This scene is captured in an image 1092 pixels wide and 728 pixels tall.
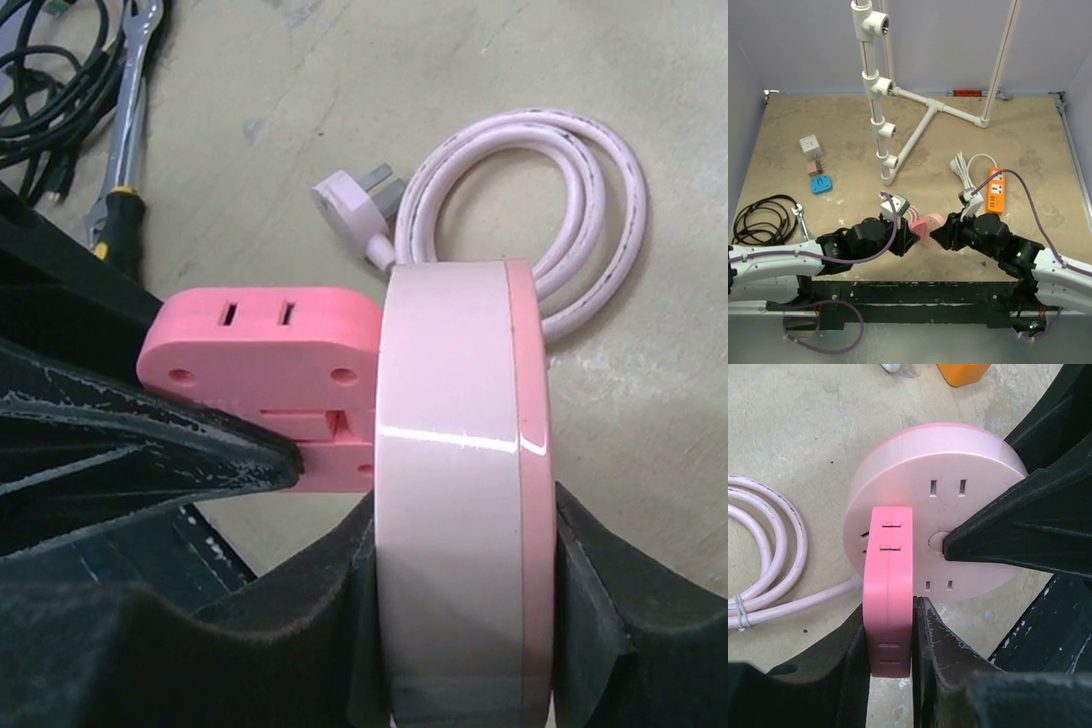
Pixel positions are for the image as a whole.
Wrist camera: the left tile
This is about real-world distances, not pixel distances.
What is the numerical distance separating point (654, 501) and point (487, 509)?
13.2cm

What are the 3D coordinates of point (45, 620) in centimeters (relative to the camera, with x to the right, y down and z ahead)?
(-1.6, 1.3, 3.7)

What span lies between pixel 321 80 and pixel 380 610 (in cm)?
31.6

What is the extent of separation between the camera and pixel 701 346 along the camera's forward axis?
0.20 metres

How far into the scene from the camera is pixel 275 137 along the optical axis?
1.217ft

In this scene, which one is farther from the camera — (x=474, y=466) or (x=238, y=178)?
(x=238, y=178)

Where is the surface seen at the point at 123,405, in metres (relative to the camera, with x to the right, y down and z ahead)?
(-0.050, 0.009, 0.150)

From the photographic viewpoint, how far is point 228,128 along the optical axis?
400mm

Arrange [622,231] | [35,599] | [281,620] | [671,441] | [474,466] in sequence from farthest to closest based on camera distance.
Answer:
[622,231], [671,441], [474,466], [281,620], [35,599]

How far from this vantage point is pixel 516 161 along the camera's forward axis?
26.8cm

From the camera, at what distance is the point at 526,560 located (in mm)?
96

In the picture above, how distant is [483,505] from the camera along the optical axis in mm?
97

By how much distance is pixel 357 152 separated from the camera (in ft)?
1.08

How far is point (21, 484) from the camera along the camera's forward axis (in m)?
0.16

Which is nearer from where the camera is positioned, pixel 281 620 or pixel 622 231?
pixel 281 620

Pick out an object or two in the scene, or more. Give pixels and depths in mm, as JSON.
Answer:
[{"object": "socket", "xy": [461, 455], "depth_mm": 99}]

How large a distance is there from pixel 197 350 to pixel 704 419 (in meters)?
0.15

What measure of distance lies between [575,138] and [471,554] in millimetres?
206
